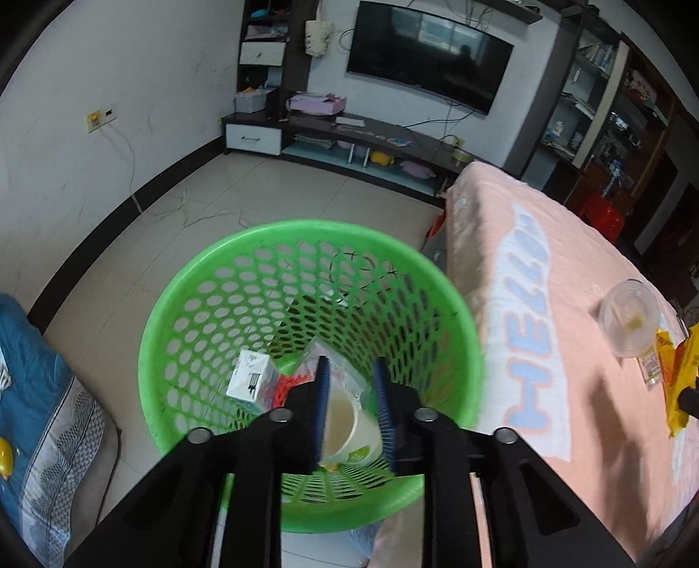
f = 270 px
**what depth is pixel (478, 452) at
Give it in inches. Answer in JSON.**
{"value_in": 2.6}

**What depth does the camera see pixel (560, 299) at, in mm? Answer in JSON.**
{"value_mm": 232}

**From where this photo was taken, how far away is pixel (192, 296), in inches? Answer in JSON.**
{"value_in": 8.6}

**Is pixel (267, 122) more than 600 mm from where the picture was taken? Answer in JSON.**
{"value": true}

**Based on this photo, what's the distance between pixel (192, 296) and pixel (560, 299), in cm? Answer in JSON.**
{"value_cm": 38.0}

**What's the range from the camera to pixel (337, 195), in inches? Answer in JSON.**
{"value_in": 56.9}

